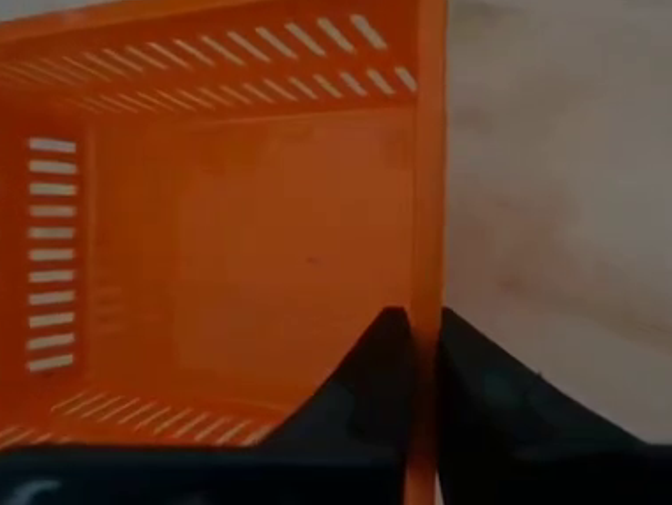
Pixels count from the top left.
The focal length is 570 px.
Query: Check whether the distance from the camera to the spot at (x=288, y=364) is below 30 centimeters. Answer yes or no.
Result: Yes.
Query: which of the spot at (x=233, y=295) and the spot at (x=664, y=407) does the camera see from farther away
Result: The spot at (x=233, y=295).
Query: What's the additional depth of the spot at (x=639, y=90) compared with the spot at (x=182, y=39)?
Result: 3.7 centimeters.
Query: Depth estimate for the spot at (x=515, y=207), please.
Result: 18.3 centimeters.
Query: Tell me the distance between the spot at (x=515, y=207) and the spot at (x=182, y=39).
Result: 11.2 centimeters.
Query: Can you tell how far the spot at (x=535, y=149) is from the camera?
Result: 18.2 centimeters.
